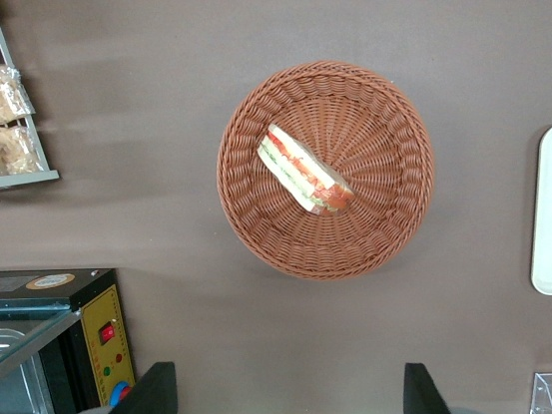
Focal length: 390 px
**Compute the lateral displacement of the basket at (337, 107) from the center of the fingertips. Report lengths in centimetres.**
3.6 right

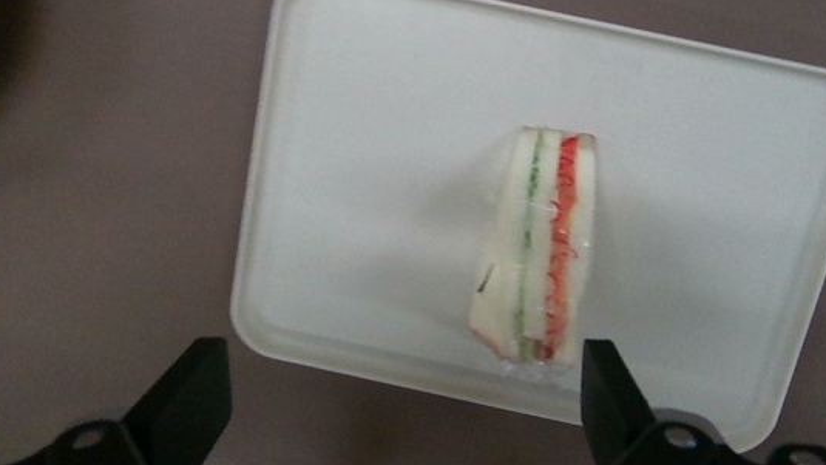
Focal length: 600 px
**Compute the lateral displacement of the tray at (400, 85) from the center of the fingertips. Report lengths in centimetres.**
2.1 left

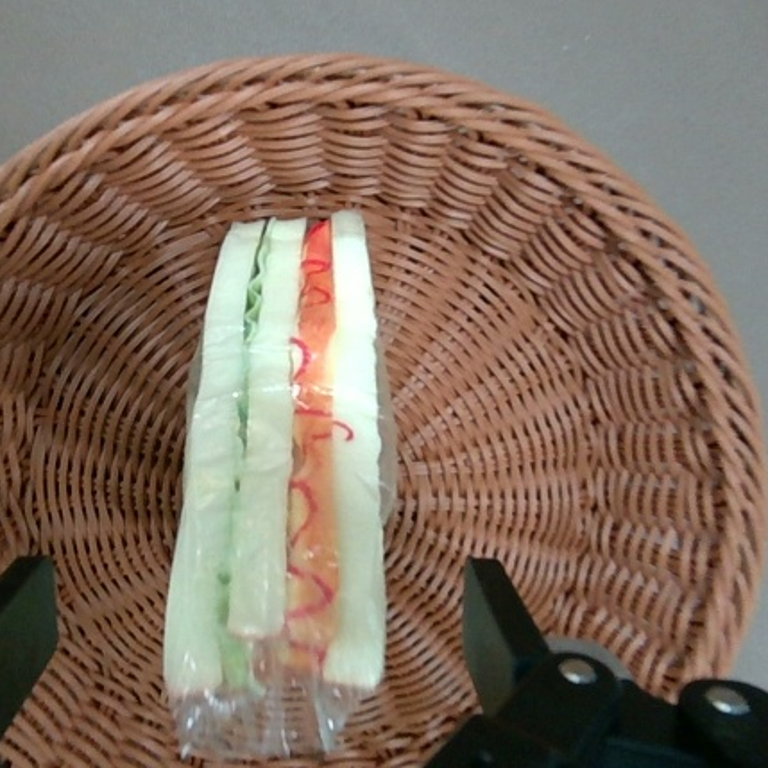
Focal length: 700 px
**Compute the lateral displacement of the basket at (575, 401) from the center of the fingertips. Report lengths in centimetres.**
11.2 right

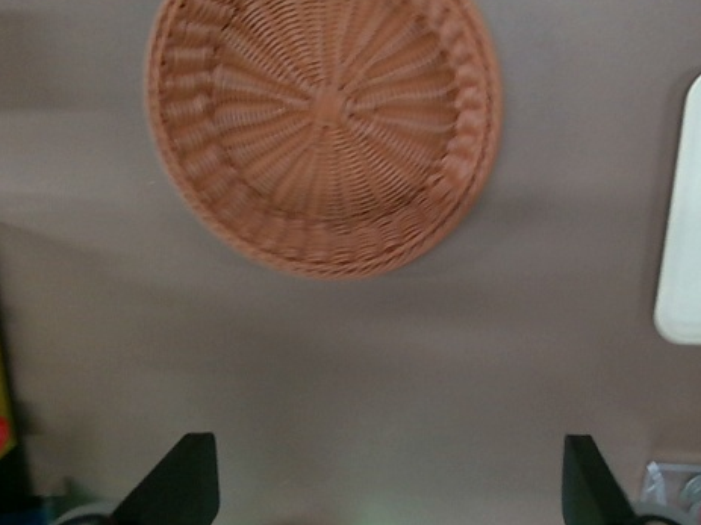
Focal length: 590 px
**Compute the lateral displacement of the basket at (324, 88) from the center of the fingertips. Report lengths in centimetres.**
8.5 left

